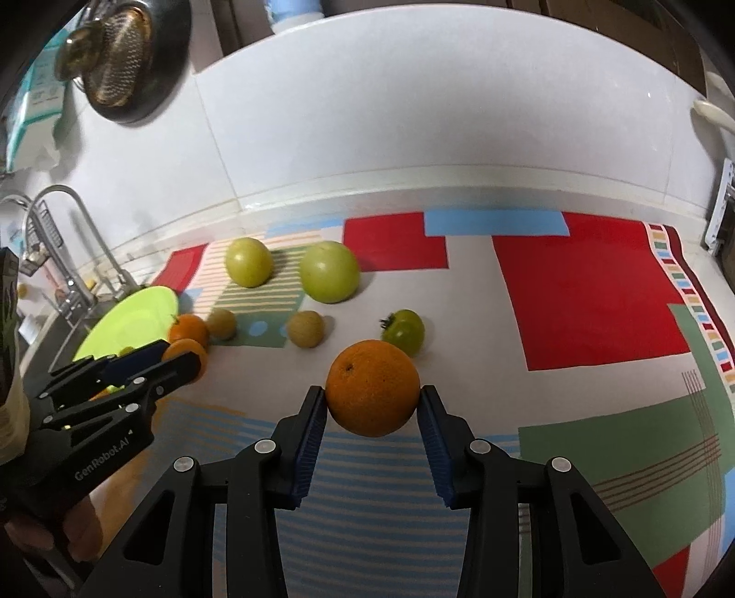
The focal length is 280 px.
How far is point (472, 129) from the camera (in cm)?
22.7
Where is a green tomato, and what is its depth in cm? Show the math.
Location: (404, 332)
Opposite edges: (386, 318), (424, 342)
Apparent size = √((424 − 386)² + (342 − 318)²) = 45 px
True size ≈ 2.7 cm
Depth = focal length × true size / apparent size = 280 × 2.7 / 45 = 16.8 cm
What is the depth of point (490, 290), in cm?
21.0
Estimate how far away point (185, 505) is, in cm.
4.5
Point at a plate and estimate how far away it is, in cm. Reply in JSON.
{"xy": [138, 308], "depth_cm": 27.2}
